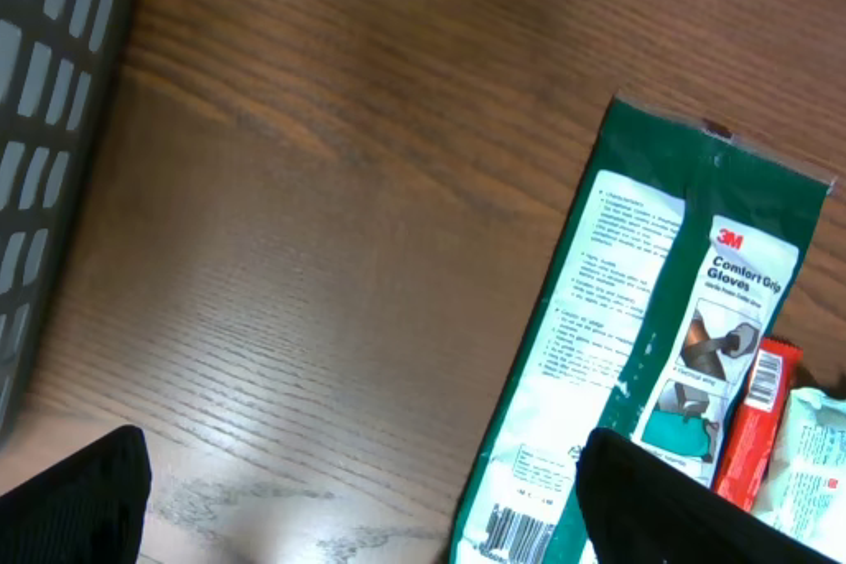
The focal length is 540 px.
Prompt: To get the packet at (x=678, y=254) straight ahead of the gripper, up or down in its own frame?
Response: down

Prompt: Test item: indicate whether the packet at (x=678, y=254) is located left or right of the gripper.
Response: right

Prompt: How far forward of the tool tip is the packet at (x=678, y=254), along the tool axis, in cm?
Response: 19.4

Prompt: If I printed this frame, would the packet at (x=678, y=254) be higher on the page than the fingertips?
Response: yes

